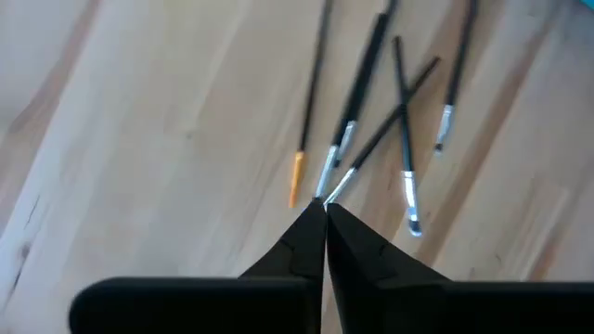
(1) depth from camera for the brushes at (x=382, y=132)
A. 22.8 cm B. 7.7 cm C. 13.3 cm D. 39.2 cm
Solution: A.
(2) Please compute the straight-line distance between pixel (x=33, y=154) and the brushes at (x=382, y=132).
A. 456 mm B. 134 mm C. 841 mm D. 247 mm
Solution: D.
